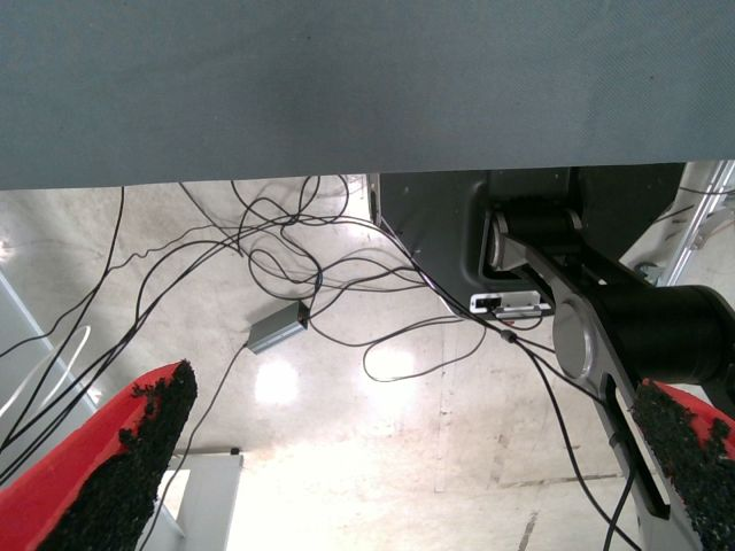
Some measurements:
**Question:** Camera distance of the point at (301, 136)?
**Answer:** 21.8 cm

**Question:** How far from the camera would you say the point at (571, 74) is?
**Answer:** 20.6 cm

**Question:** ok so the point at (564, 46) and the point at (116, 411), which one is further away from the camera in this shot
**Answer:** the point at (564, 46)

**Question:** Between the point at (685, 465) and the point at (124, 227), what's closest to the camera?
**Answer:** the point at (685, 465)

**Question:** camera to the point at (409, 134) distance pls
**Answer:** 22.0 cm

